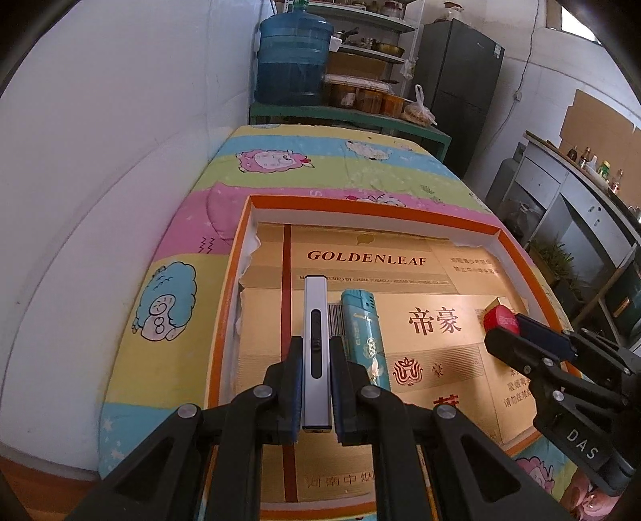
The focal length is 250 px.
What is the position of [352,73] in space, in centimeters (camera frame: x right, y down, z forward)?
(14.2, -83.7, 72.7)

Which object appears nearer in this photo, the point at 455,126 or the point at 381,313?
the point at 381,313

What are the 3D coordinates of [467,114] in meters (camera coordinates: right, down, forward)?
(1.233, -1.355, 1.394)

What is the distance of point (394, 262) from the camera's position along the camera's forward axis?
0.214m

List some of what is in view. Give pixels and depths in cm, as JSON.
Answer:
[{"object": "slim silver lighter", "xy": [316, 320], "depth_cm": 11.2}, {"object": "red bottle cap", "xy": [500, 318], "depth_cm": 12.7}, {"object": "shallow orange-rimmed tray", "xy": [240, 256], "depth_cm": 17.4}, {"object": "teal lighter", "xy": [362, 336], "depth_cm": 14.3}]

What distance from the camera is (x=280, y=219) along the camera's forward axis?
227 mm

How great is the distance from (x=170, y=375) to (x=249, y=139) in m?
0.464

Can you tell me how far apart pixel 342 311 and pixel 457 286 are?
12.3 cm

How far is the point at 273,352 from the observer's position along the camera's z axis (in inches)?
5.63

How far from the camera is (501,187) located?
1217mm

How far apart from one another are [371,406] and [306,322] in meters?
0.052

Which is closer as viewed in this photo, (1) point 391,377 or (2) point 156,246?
(1) point 391,377

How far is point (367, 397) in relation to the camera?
7.2 centimetres

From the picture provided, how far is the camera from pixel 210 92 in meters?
0.296

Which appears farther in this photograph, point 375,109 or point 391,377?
point 375,109

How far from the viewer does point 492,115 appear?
1.385 meters

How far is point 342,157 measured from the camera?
0.393m

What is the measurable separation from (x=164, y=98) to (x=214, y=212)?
0.485 ft
